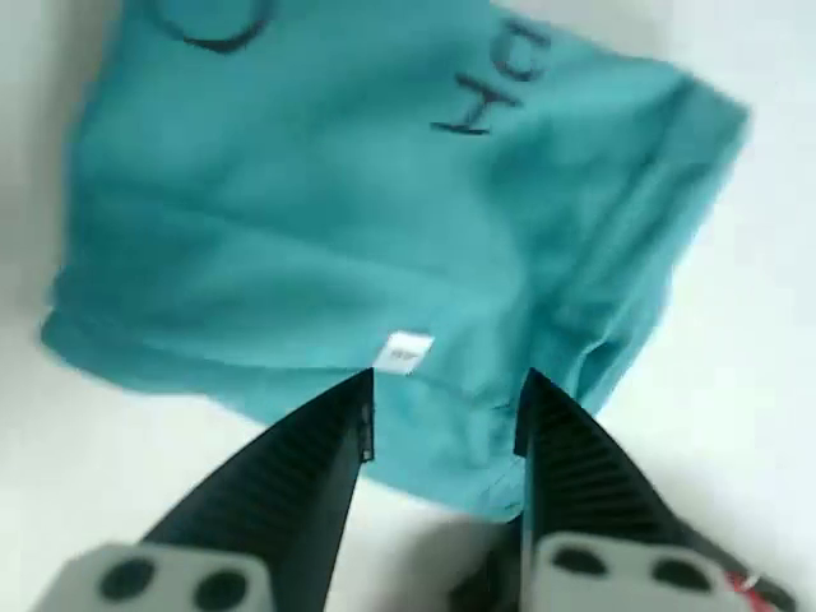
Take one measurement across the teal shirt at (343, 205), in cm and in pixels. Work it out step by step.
True span ≈ 18.6 cm
Edges: (87, 110), (654, 321)
Span in the image = √((654 − 87)² + (321 − 110)²) = 605 px
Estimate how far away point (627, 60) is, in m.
0.182
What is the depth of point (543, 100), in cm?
17.5
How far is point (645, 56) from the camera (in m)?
0.187
